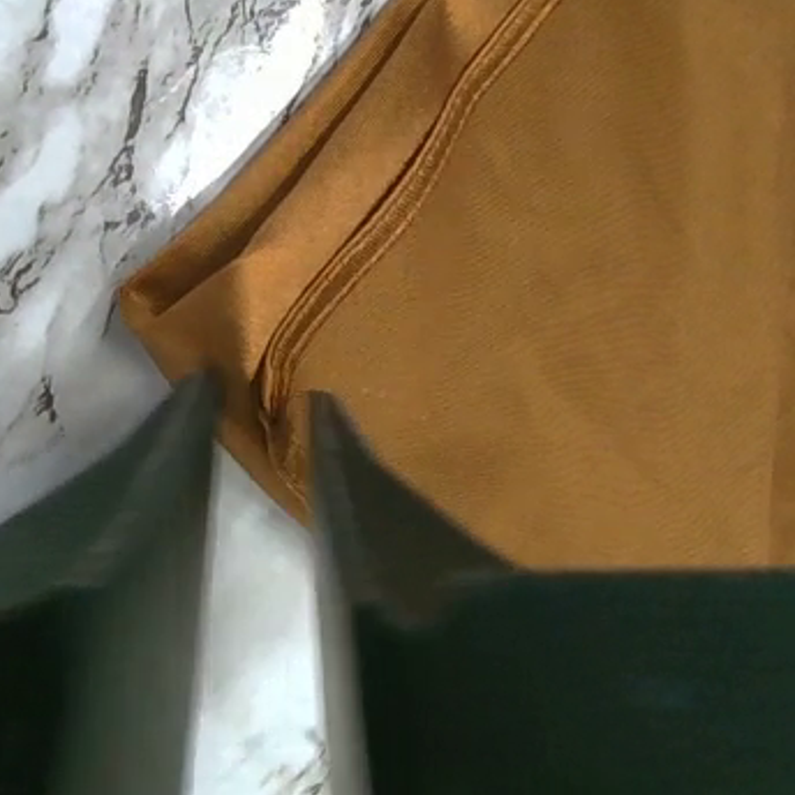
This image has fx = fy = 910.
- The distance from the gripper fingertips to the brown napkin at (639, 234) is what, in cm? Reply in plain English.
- The gap between the jaw tips and the brown napkin at (639, 234) is about 11.1 cm.
